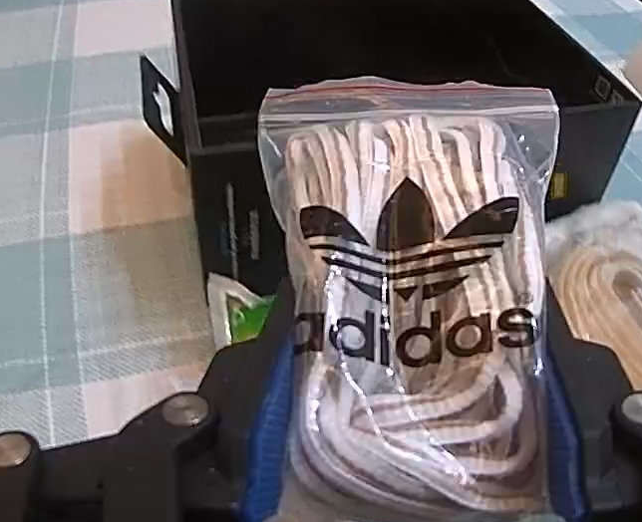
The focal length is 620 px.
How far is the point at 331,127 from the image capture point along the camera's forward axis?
0.143m

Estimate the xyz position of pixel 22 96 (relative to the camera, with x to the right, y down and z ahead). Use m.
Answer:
(-0.174, -0.084, 0.312)

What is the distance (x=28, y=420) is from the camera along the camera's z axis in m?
0.192

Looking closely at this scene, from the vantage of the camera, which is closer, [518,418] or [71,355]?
[518,418]

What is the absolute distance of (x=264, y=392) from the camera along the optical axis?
0.297 feet

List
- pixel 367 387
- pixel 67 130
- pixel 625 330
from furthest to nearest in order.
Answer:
pixel 67 130
pixel 625 330
pixel 367 387

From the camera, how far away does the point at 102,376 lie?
8.18 inches

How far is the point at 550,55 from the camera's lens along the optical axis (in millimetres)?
262

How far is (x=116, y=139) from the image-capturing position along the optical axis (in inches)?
11.54

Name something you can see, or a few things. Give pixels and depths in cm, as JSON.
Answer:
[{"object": "green-printed bag", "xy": [238, 319], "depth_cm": 21.1}, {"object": "open black box", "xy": [356, 39], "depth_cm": 28.7}]

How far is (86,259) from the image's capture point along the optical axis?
0.794 ft

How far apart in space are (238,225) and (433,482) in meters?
0.127

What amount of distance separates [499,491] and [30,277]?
20.4 centimetres

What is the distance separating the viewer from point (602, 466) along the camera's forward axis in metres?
0.073

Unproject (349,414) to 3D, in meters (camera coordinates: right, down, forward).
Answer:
(0.004, 0.025, 0.099)

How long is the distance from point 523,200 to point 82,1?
388 millimetres

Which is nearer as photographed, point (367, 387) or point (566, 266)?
point (367, 387)

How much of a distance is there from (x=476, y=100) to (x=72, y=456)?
0.378 feet
